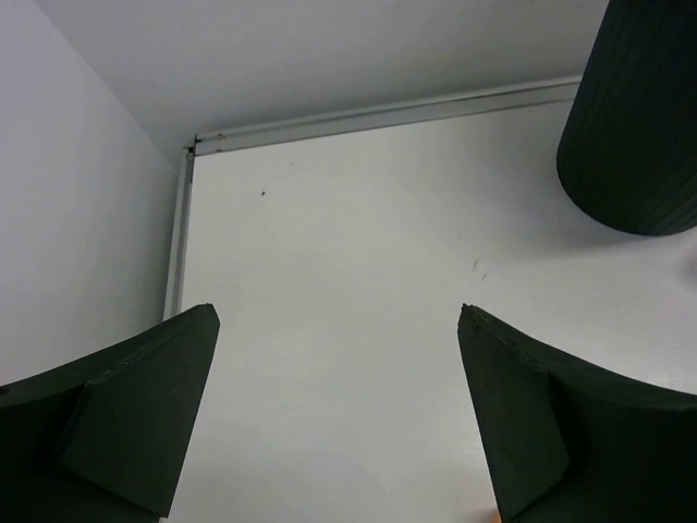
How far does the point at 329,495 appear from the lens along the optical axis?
0.405 meters

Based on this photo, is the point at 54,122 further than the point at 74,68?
No

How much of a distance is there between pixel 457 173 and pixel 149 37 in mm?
419

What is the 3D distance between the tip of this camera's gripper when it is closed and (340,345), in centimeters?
32.3

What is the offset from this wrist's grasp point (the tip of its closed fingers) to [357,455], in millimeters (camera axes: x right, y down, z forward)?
(12, 171, 267)

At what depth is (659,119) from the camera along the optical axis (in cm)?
34.6

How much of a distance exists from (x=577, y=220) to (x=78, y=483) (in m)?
0.520

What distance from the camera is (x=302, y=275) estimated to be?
50.5 cm

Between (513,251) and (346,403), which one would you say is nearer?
(346,403)

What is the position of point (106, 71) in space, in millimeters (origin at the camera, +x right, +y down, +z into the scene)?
(-329, -254, 564)

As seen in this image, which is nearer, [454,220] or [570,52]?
[454,220]

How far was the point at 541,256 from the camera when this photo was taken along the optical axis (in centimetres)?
47.5

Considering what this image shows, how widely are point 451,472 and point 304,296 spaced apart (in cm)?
23.6

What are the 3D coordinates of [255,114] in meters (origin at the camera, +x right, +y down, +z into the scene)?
(-0.147, -0.222, 0.643)

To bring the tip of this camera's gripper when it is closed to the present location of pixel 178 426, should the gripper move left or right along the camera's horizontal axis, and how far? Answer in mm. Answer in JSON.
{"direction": "left", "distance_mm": 42}

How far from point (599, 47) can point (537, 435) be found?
41.6 cm

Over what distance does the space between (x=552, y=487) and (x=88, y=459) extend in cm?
8.7

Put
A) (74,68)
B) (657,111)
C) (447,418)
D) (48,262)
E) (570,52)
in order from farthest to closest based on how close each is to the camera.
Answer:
(570,52) > (74,68) > (48,262) > (447,418) > (657,111)

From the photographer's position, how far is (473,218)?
1.660 ft

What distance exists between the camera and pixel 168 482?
11.3 cm

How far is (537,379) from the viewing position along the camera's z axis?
84mm

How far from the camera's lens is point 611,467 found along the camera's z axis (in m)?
0.061

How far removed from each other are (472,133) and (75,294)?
0.525m

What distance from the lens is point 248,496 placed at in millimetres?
414

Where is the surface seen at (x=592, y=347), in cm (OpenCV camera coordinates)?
(24.3, 8.6, 42.9)

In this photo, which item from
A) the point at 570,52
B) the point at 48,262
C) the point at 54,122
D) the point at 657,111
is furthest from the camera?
the point at 570,52

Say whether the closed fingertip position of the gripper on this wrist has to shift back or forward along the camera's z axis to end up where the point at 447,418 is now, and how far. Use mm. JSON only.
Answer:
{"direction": "forward", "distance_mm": 270}
